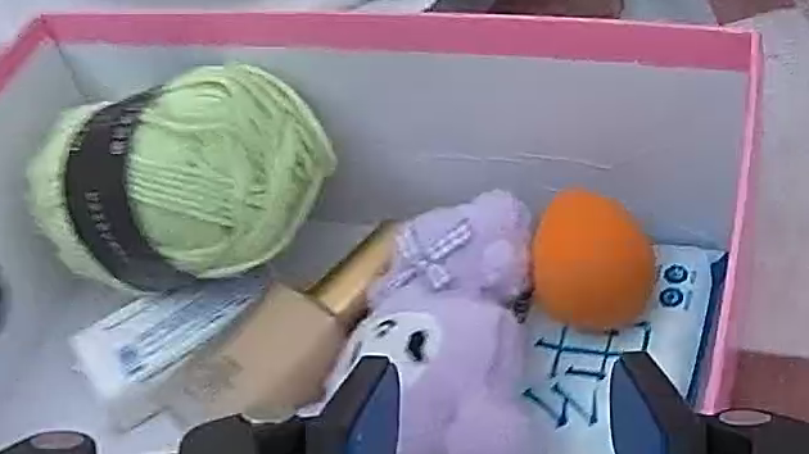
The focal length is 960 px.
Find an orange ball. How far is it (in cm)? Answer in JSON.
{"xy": [592, 255], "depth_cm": 29.7}
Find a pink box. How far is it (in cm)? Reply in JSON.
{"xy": [435, 110], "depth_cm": 33.2}
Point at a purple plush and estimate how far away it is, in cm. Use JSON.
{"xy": [457, 353], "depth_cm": 27.5}
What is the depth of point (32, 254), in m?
0.364
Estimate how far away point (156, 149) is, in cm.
30.1
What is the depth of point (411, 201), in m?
0.371
